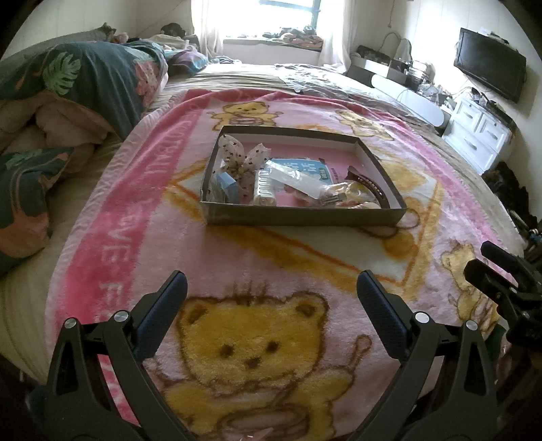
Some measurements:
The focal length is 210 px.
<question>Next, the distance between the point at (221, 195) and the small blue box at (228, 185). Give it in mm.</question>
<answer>18</answer>
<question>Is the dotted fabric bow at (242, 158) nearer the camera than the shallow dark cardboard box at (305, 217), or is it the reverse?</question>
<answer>shallow dark cardboard box</answer>
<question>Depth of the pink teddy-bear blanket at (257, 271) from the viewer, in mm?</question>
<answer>225</answer>
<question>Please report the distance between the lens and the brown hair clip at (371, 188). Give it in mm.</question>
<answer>301</answer>
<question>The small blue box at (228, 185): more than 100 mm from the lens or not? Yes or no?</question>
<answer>yes</answer>
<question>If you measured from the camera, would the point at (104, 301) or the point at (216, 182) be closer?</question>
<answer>point at (104, 301)</answer>
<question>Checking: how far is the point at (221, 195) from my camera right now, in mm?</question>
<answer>264</answer>
